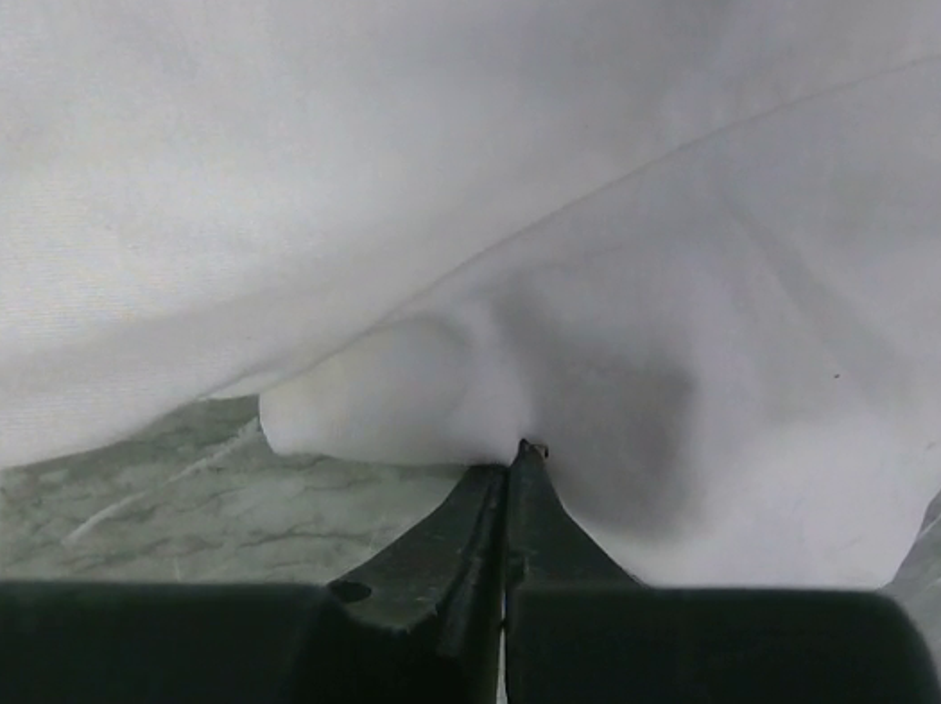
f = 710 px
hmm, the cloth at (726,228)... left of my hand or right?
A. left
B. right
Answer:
B. right
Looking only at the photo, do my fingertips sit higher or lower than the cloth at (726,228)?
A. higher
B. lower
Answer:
B. lower
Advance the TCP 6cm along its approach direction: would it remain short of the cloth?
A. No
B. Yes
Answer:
A. No
